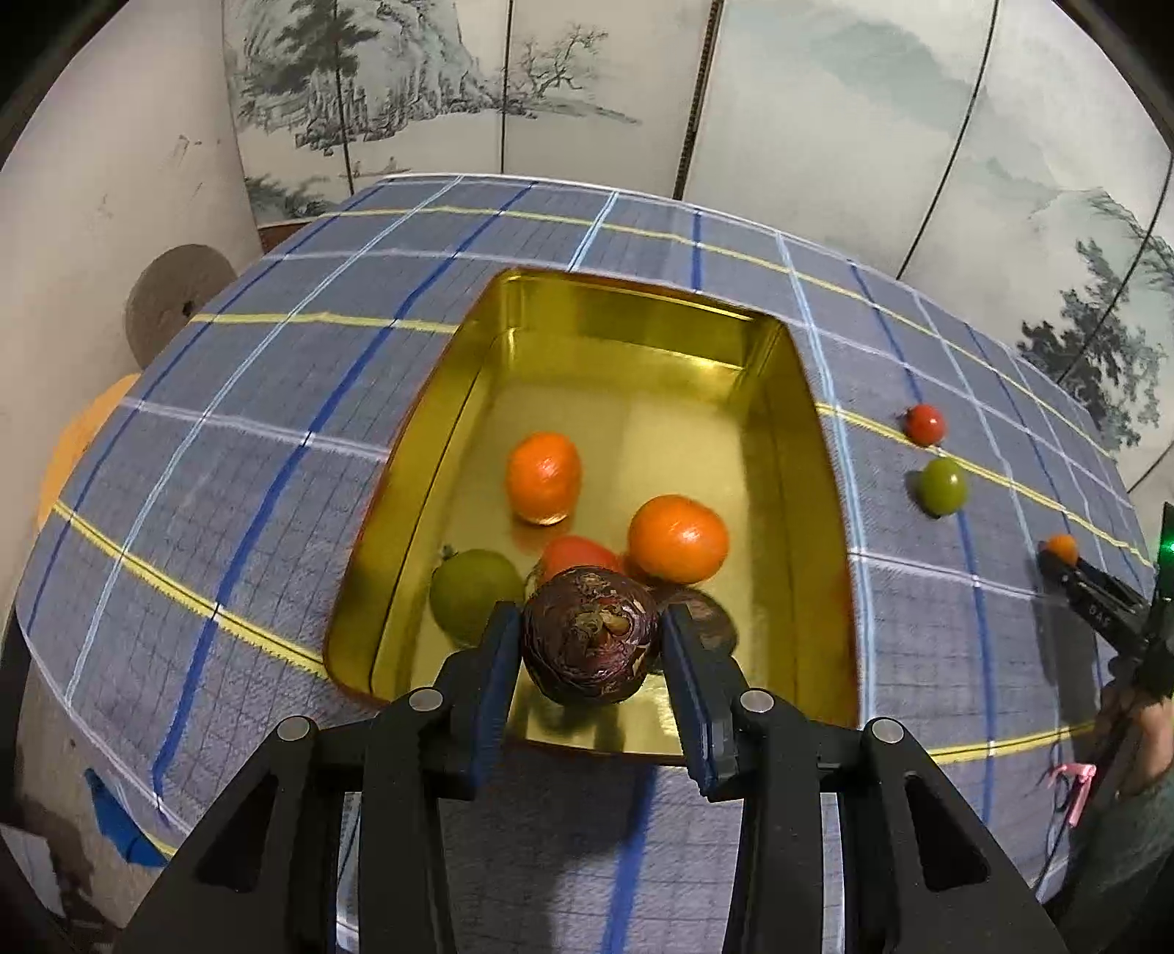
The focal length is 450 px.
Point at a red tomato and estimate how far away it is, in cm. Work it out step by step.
Pixel: (569, 551)
Edge pixels: (539, 562), (610, 551)
Size in pixels = √((610 − 539)² + (562 − 551)²) = 72 px
Actual size ≈ 2.7 cm
Depth = focal length × actual size / size in pixels = 450 × 2.7 / 72 = 16.9 cm
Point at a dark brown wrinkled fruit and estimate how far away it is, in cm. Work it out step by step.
Pixel: (588, 624)
Edge pixels: (522, 635), (655, 635)
Size in pixels = 655 − 522 = 133 px
Actual size ≈ 3.3 cm
Depth = focal length × actual size / size in pixels = 450 × 3.3 / 133 = 11.2 cm
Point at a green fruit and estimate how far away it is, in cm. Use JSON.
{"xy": [470, 581], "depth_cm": 14.9}
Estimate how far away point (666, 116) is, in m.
0.612
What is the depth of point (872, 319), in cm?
36.6
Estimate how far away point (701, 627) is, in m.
0.154
